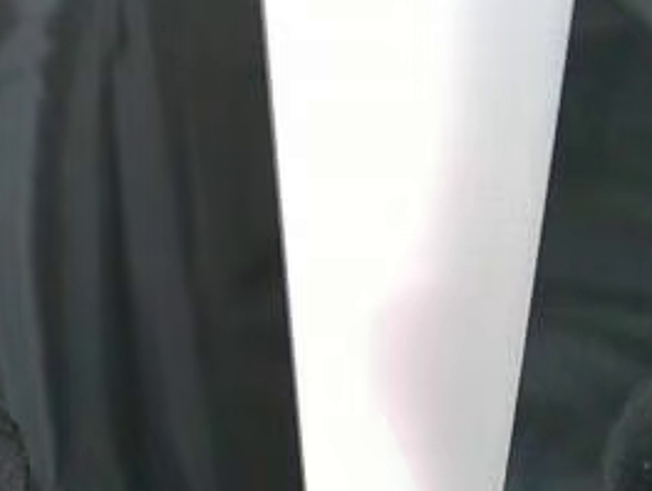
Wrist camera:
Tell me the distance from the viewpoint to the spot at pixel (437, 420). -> 13.2 centimetres.
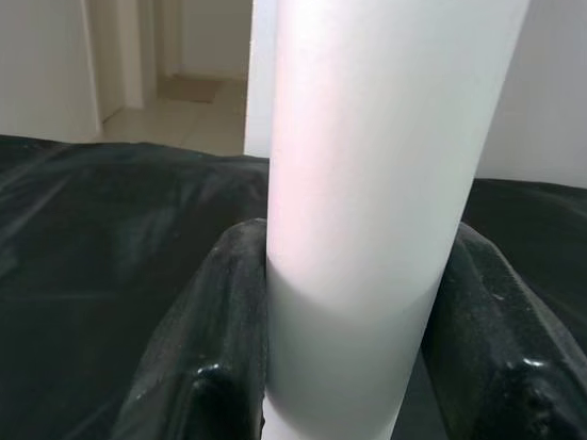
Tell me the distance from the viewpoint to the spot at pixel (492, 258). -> 7.2 centimetres.
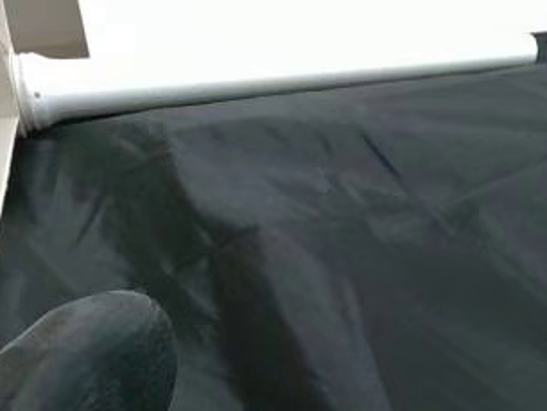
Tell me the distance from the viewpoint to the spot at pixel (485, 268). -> 29.3 centimetres.
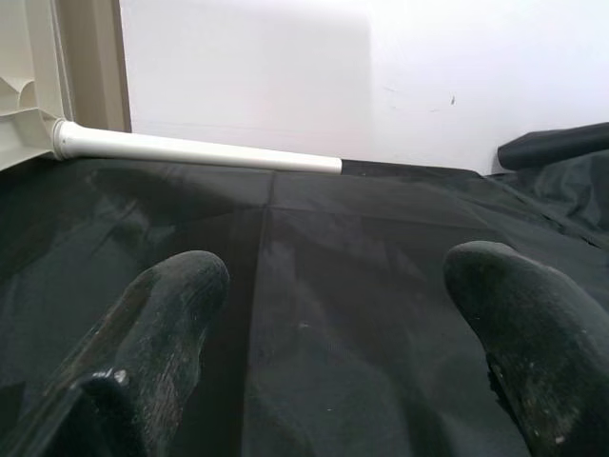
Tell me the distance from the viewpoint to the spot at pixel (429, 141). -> 66.4 centimetres.
